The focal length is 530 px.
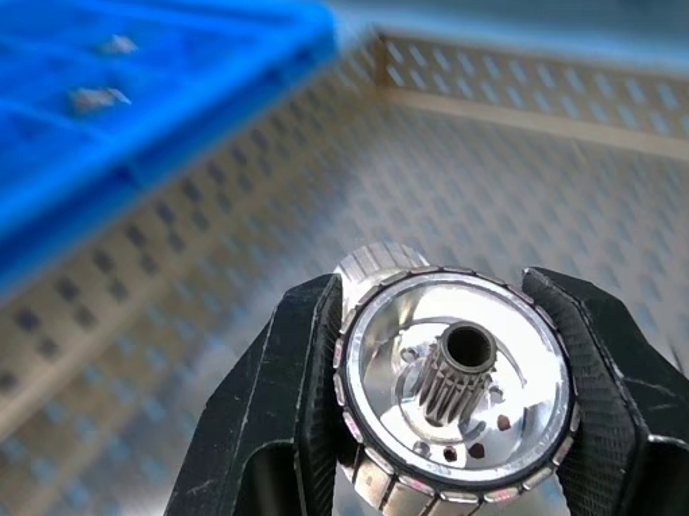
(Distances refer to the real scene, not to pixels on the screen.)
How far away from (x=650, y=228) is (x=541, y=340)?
167mm

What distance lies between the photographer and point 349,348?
0.262 ft

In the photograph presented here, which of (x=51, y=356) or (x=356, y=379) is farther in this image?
(x=51, y=356)

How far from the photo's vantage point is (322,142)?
0.28 m

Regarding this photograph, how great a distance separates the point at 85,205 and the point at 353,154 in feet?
0.45

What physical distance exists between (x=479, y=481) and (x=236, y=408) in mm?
33

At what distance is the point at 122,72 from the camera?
28.9 cm

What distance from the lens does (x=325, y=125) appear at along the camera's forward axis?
0.927ft

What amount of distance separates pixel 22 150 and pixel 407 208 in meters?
0.18

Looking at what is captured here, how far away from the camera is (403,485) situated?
6.9cm

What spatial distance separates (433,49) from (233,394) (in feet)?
0.90

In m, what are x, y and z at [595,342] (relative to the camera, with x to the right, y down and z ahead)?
(0.035, 0.012, 0.072)

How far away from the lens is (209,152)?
0.704ft

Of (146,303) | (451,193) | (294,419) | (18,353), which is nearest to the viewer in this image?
(294,419)

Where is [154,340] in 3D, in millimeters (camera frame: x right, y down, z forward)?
(-68, 30, 194)

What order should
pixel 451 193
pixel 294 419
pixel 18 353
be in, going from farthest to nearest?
pixel 451 193, pixel 18 353, pixel 294 419

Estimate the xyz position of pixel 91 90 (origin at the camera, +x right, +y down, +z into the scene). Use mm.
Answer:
(-131, -87, 277)

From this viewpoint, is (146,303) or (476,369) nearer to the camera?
(476,369)

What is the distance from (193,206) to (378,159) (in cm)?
9.9

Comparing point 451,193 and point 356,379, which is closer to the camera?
point 356,379

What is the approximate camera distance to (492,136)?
0.902 ft

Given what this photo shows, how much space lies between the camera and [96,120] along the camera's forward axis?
258 millimetres

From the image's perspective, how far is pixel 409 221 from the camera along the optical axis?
231 mm
